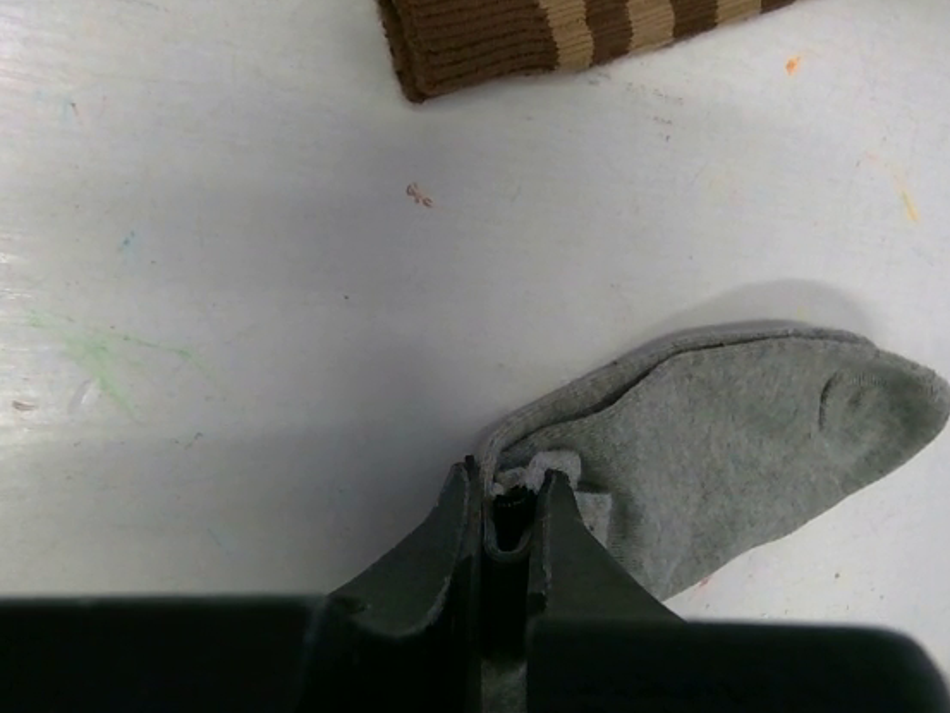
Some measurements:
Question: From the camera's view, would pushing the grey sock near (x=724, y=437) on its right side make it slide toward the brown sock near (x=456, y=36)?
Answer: yes

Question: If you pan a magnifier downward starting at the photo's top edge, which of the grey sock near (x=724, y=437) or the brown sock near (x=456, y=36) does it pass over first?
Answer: the brown sock

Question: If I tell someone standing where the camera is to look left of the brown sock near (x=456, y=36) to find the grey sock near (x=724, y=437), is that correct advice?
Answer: no

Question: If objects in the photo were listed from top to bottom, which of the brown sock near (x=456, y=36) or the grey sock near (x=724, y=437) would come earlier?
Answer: the brown sock

